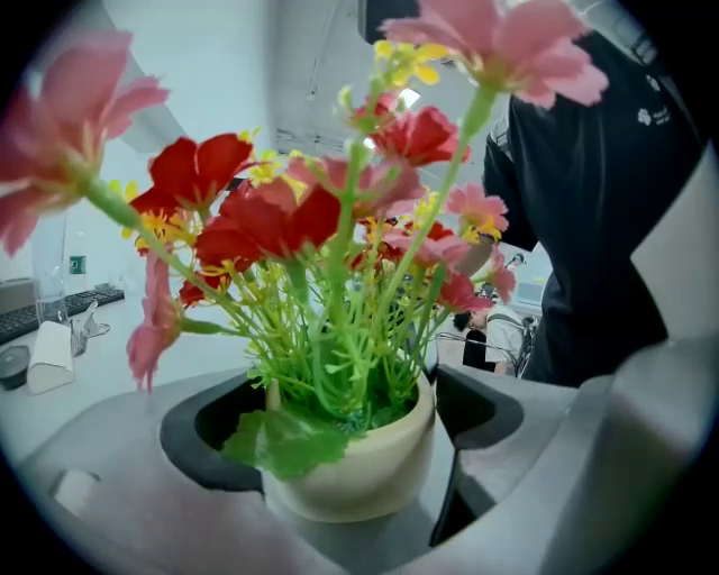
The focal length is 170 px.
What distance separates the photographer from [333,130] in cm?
191.9

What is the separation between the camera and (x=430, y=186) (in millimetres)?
2840

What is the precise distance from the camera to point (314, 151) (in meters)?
2.240

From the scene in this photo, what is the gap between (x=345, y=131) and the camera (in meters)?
1.944

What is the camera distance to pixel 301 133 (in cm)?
191.0
